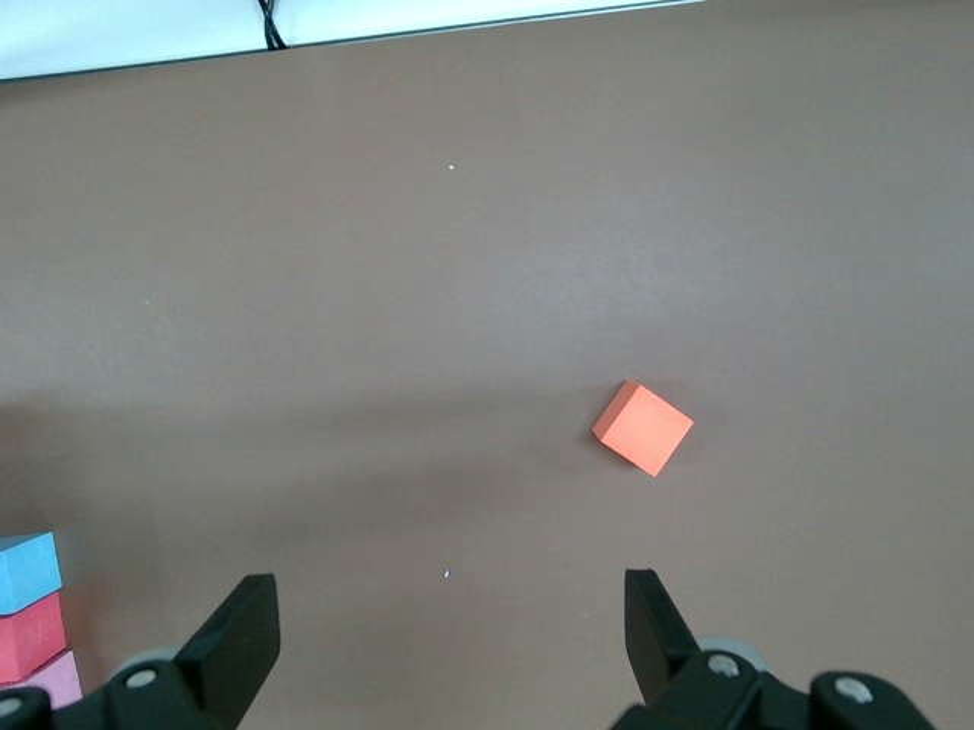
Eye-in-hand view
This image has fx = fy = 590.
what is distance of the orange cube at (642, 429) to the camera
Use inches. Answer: 20.6 in
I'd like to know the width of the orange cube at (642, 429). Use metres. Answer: 0.073 m
